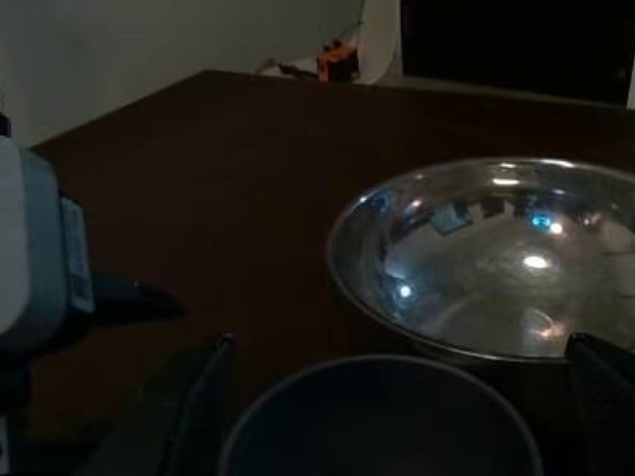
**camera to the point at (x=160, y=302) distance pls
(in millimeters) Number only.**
239

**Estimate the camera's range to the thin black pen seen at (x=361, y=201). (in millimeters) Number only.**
no thin black pen in view

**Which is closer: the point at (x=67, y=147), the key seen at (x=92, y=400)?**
key not visible

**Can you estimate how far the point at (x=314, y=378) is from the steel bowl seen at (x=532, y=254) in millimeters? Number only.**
148

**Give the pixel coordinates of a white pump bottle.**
no white pump bottle visible

